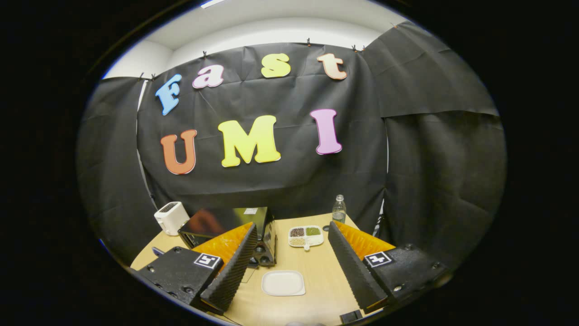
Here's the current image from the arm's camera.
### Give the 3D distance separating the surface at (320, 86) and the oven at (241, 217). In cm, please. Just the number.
94.3

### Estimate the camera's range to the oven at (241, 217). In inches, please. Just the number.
20.4

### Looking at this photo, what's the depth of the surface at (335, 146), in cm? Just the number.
82.7

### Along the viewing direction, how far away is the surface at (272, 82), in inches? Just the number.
30.1

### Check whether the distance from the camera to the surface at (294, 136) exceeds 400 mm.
yes

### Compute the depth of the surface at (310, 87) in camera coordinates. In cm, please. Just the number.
78.3

